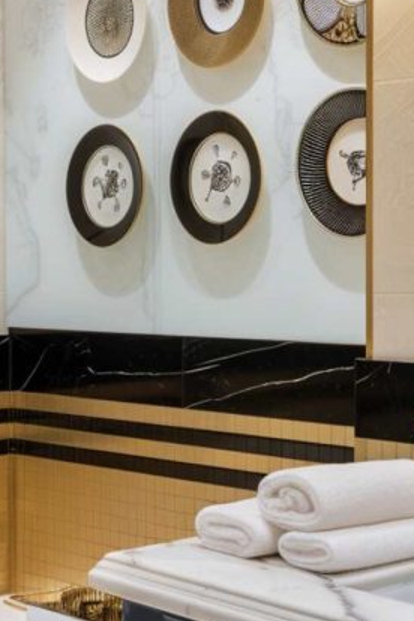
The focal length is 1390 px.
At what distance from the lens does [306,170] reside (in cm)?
259

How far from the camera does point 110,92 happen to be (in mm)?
3050

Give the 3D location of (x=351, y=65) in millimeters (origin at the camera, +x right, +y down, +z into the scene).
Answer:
(263, -446, 2497)

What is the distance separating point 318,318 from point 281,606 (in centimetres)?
99

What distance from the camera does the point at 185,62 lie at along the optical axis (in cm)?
287

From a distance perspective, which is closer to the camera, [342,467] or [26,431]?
[342,467]

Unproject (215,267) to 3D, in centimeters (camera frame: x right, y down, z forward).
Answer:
(2, -9, 281)

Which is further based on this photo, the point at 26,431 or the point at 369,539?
the point at 26,431

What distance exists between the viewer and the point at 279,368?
8.72 ft

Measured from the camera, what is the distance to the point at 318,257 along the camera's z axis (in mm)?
2586

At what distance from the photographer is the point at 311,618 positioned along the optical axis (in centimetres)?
163

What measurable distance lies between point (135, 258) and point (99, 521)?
23.3 inches

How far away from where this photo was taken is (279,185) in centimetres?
266

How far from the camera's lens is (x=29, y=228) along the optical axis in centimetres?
330

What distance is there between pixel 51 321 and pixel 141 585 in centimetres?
145

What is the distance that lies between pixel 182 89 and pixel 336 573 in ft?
4.42

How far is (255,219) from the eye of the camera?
2.72 m

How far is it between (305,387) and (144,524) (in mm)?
564

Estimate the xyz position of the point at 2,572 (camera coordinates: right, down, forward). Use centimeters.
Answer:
(-49, 63, 340)

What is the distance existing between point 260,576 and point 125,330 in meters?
1.30

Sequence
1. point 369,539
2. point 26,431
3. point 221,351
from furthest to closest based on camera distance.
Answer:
point 26,431 > point 221,351 > point 369,539

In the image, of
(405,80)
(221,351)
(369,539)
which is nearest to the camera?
(369,539)

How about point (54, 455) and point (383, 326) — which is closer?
point (383, 326)
